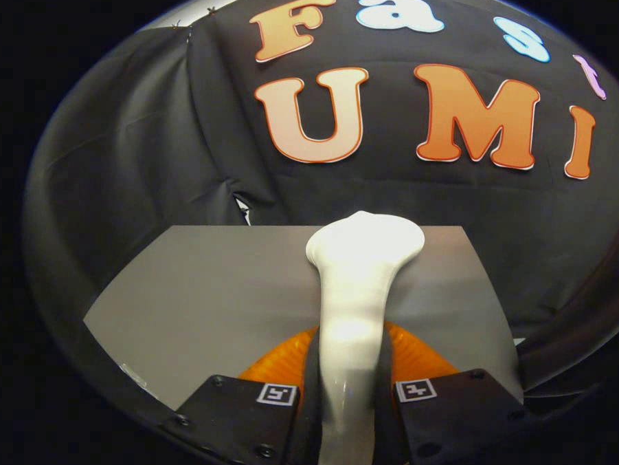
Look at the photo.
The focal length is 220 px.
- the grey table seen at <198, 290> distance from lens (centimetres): 22.8
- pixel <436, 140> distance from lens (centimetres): 44.5
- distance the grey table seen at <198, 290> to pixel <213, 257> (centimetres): 6.6
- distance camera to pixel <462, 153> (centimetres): 43.0
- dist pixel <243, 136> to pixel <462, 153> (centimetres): 68.8
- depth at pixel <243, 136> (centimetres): 70.8
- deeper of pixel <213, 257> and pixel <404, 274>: pixel <213, 257>
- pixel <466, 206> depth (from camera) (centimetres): 49.7
